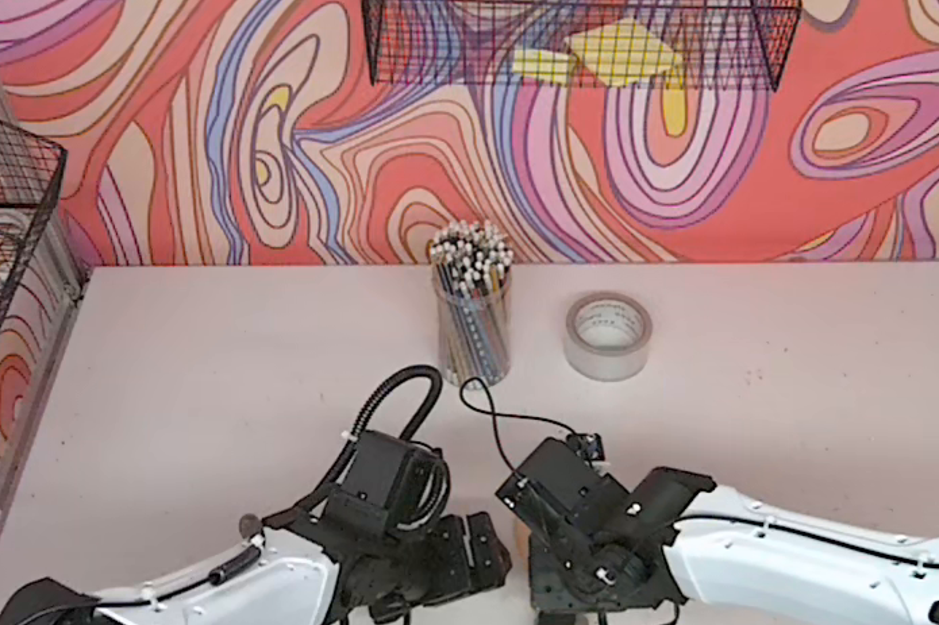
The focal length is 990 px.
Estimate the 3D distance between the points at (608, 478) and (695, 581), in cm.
11.8
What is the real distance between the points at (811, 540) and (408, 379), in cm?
33.1
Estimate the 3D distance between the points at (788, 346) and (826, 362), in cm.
4.6
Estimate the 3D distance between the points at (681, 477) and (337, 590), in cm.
24.2
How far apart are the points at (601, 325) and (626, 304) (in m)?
0.046
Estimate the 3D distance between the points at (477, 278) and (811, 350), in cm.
42.9
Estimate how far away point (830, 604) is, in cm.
54.6
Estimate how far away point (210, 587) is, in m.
0.551
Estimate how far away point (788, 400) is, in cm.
112.9
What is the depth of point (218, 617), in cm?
53.8
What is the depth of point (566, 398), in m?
1.134
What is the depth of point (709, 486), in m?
0.640
